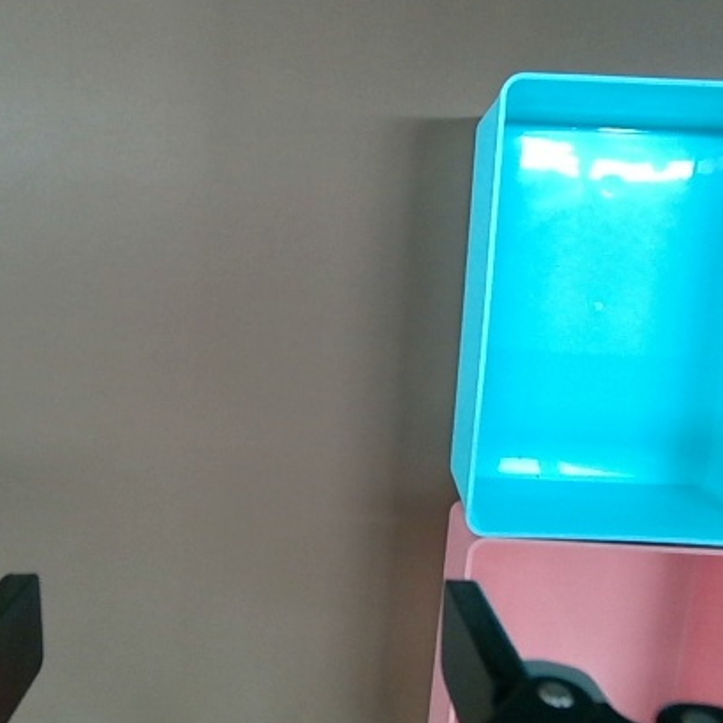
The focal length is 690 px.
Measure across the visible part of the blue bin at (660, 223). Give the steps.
Real span ≈ 31.6 cm
Edges: (635, 539), (670, 81)
Span in the image = √((670 - 635)² + (539 - 81)²) = 459 px
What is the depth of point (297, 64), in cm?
54.4
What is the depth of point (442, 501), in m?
0.59
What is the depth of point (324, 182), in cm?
55.7
